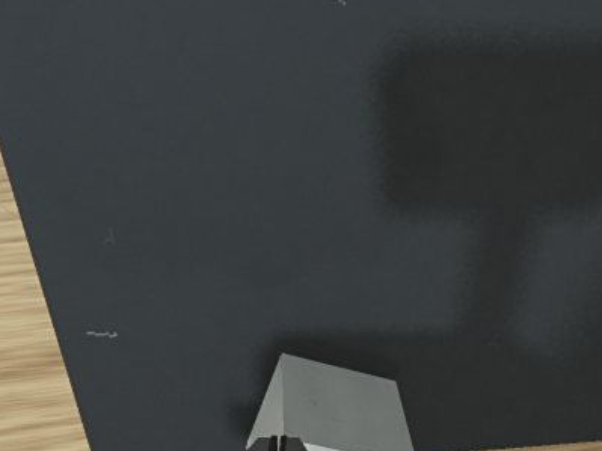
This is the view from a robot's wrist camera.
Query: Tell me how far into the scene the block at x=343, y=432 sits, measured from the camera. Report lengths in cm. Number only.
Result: 17.5
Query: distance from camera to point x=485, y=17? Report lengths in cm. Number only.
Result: 16.2
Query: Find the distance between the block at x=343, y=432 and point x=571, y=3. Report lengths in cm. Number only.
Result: 11.9
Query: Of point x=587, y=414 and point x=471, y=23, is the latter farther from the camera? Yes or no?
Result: no
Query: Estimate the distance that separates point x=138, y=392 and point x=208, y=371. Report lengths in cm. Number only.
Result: 2.3
